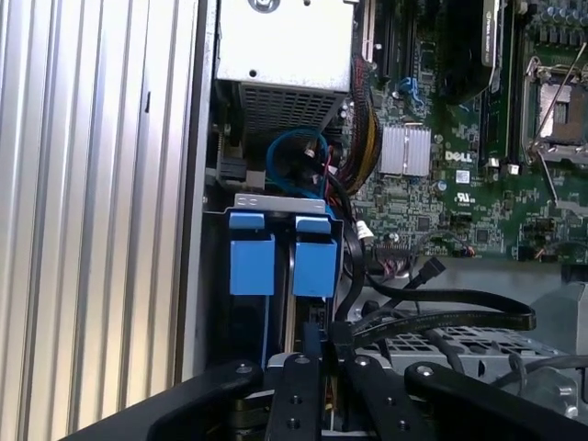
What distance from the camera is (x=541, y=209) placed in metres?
0.34

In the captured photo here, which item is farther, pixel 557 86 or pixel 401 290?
pixel 557 86

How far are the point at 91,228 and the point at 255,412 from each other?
0.889ft

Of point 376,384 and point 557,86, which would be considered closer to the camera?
point 376,384

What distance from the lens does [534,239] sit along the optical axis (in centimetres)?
33.6

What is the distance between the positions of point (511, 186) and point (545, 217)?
46mm

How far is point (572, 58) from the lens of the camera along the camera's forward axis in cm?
34.0

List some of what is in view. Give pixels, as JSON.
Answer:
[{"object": "black flat disk wire", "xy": [442, 322]}, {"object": "looped blue cable", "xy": [295, 152]}]

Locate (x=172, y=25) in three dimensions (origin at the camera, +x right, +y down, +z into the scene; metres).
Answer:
(-0.111, -0.180, 0.325)

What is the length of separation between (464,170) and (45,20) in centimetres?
39.2

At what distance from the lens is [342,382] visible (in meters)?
0.12

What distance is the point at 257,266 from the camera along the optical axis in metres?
0.17

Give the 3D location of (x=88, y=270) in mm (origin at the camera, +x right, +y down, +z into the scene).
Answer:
(-178, 40, 311)

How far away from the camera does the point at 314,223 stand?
0.571 ft

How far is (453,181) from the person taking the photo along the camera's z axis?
32.9cm

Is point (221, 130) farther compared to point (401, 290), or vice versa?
point (401, 290)

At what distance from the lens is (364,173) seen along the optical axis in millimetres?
253

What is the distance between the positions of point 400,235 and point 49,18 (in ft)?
1.18
